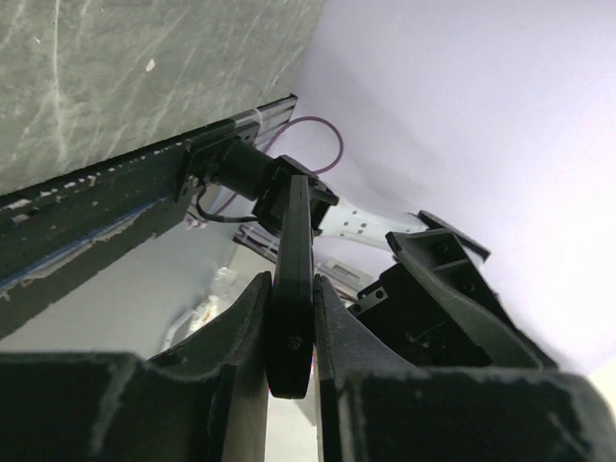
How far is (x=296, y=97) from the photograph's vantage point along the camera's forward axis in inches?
30.18

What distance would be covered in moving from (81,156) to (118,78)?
0.059 m

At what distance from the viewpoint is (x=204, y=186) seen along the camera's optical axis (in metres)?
0.506

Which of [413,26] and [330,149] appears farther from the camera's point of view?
[330,149]

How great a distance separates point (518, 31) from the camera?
2.077 feet

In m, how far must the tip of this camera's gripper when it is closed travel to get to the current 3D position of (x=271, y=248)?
0.733

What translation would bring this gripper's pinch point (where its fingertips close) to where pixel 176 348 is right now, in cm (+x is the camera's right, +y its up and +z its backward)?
(-2.2, -0.5, 6.7)

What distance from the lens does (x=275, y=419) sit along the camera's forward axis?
146.7cm

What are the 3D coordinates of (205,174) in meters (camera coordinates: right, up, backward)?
(-0.121, 0.066, -0.491)

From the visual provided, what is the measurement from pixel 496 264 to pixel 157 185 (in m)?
0.648

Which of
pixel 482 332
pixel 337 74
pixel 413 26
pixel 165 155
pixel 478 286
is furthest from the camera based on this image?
pixel 337 74

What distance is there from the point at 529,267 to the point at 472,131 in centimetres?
28.8

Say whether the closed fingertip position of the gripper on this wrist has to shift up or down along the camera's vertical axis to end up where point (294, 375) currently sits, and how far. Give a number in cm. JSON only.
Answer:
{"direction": "down", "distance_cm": 2.1}

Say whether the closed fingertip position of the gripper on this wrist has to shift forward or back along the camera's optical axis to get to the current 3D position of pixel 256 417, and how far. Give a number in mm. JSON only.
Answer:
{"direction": "back", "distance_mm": 63}

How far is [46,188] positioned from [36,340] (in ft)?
0.497

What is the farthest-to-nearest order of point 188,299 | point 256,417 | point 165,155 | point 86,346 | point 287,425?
1. point 287,425
2. point 188,299
3. point 86,346
4. point 165,155
5. point 256,417

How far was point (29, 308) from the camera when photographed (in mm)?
312

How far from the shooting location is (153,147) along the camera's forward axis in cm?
38.1

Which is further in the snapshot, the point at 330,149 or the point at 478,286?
the point at 330,149

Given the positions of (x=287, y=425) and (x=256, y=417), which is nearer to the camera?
(x=256, y=417)

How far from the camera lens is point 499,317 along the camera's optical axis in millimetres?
253

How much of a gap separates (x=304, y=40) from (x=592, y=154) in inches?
19.82

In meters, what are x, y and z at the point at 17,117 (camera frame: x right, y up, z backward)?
(-0.155, 0.061, -0.222)

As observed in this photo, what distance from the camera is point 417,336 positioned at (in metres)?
0.285

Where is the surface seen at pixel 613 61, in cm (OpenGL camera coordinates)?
(46.0, 25.6, -61.5)

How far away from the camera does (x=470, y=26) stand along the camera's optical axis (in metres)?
0.648

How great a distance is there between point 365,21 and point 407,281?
55.0 cm
